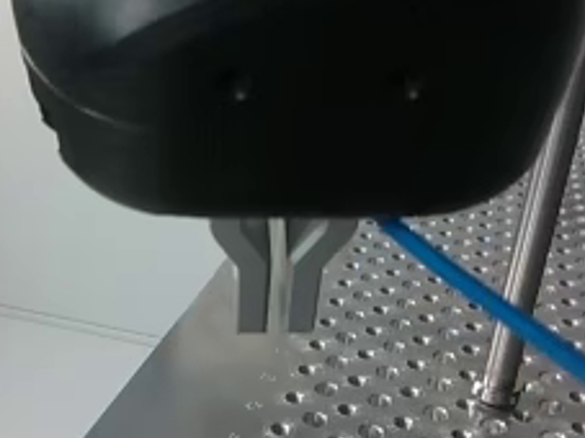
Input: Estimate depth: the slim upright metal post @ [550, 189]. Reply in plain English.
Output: I'd say 0.26 m.
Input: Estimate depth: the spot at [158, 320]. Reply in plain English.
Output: I'd say 1.50 m.
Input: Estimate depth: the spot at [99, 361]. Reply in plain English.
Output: I'd say 1.46 m.
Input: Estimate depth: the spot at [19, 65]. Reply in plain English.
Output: I'd say 1.36 m.
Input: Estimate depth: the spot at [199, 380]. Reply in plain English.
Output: I'd say 0.29 m.
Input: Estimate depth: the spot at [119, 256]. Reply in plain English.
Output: I'd say 1.46 m.
